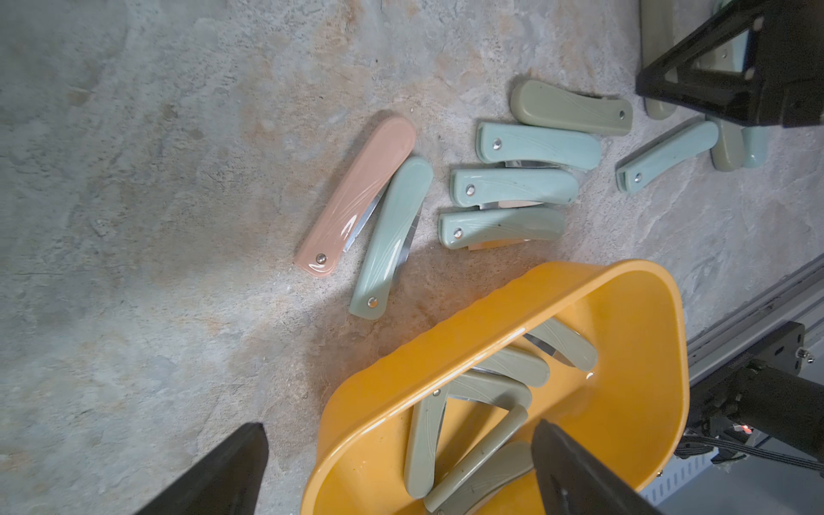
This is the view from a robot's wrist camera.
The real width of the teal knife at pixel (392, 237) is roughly 0.020 meters.
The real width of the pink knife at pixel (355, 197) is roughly 0.019 meters.
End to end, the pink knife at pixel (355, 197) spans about 0.096 meters.
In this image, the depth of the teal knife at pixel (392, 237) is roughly 0.171 meters.
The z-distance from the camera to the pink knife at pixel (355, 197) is 0.158 meters.
